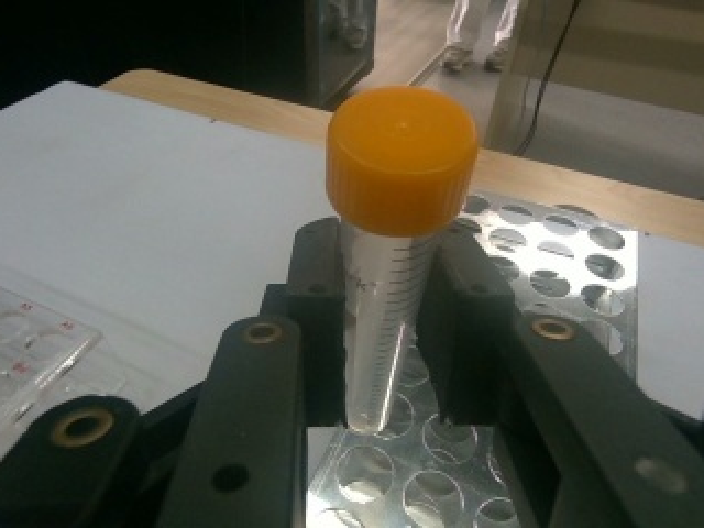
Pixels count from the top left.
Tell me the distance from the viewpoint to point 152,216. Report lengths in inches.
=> 14.5 inches
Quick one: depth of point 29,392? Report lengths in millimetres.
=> 180 millimetres
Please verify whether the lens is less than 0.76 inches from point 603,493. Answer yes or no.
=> no
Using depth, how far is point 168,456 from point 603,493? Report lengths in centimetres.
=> 5.3 centimetres
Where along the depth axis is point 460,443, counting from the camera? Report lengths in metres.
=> 0.170 metres
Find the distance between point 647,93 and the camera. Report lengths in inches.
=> 52.4 inches
